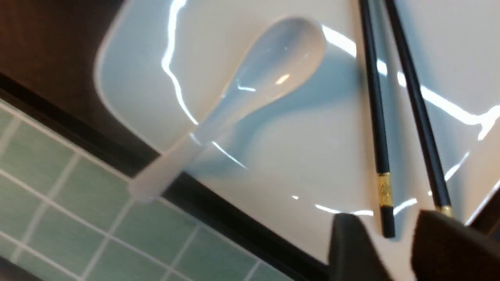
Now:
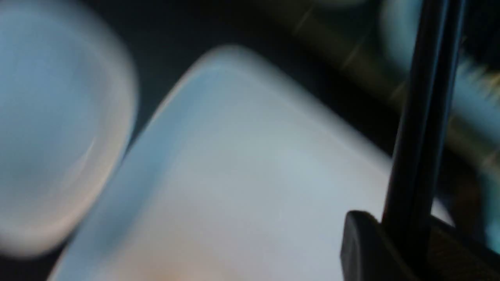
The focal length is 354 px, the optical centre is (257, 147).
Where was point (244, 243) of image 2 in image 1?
[338, 15]
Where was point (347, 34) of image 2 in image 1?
out of view
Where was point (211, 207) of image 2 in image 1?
out of view
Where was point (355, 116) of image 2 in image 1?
out of view
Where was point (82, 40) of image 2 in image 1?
out of view
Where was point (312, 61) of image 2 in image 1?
out of view
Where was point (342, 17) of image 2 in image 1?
out of view
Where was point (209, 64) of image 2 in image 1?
out of view
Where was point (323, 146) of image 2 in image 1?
out of view
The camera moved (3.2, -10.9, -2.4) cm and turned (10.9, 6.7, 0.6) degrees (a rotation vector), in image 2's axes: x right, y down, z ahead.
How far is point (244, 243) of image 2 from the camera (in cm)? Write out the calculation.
In image 1: (338, 15)
Lens distortion: small
Corrected for the turn = (338, 15) rotated by (-10.9, -6.7, -0.6) degrees = (291, 89)
Disparity in y = 89 - 243 = -154 px
Pixels from centre = 89 - 147 = -58 px
Depth = (focal length · move down - pixels from centre · move ahead) / disparity = (354 · (-10.9) - (-58) · (-2.4)) / (-154) = (-3858.6 - 139.2) / (-154) = -3997.8 / (-154) = 26.0 cm
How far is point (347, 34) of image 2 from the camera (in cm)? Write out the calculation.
In image 1: out of view, so can't triangulate
Depth by eye ≈ 27.6 cm
